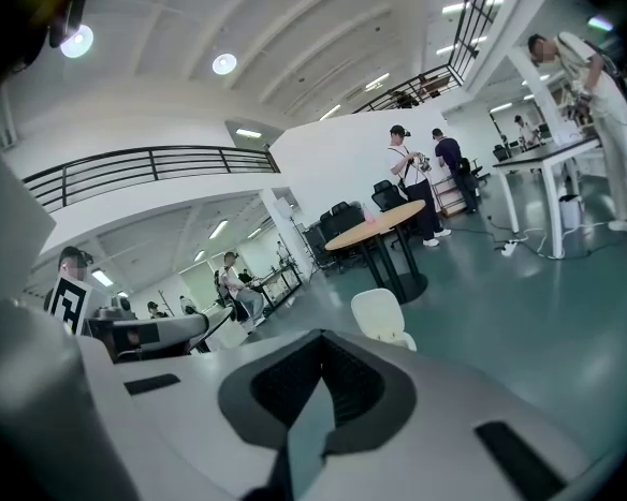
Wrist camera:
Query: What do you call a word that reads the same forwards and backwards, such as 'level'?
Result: A palindrome
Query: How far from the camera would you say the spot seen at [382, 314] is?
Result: 0.57 metres.
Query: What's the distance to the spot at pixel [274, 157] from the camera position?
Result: 4.02 metres.
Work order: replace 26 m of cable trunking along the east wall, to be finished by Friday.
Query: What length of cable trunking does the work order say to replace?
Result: The work order says to replace 26 m of cable trunking.
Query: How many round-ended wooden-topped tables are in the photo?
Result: There is one wooden-topped table with rounded ends.
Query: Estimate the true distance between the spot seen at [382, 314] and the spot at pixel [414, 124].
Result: 3.49 metres.
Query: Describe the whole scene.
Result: This is a wide, fisheye view of a bright indoor workspace with white walls, a curved white ceiling and a shiny green floor. Several people are standing or sitting around desks and equipment, and there are office chairs and a wooden-topped table in the middle. An upper level with dark railings runs above, and a pale gripper fills the bottom of the view.
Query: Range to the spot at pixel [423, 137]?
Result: 2.28 metres.
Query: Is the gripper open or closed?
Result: The gripper looks closed, with its dark fingers meeting at the tip.
